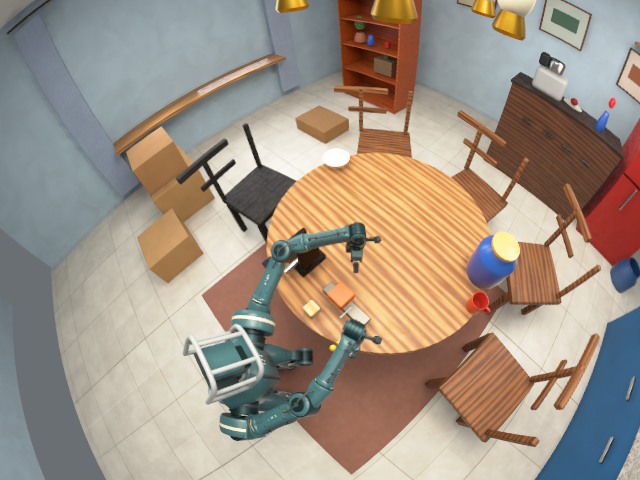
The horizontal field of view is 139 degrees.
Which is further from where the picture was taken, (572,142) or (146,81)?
(146,81)

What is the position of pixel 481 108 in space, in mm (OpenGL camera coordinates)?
(2523, 2054, -3209)

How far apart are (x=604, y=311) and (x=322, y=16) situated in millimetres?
5539

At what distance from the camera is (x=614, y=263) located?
1.68 m

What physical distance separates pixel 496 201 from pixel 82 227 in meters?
4.90

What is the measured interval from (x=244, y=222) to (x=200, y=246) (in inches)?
20.02

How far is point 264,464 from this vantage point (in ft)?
4.51

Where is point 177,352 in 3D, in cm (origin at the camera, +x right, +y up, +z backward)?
(-121.4, -95.9, -187.2)

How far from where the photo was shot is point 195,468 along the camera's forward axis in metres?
1.33

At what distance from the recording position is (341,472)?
51.69 inches

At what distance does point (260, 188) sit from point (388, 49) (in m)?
2.60

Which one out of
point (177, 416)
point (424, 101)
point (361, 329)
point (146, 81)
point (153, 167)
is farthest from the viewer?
point (424, 101)

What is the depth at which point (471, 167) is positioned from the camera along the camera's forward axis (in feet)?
8.70

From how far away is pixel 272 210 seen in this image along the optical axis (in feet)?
6.50

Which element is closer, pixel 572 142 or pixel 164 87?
pixel 572 142

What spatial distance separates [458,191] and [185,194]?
96.32 inches

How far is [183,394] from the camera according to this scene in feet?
5.50

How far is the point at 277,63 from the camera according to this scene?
10.527 feet

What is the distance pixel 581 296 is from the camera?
1670 millimetres

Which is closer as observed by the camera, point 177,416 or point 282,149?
point 177,416

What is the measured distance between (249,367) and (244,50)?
3.79 metres

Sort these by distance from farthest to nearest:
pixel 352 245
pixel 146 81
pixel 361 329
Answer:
1. pixel 146 81
2. pixel 352 245
3. pixel 361 329

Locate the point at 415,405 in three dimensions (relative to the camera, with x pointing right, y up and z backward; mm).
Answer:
(674, -1168, -1516)
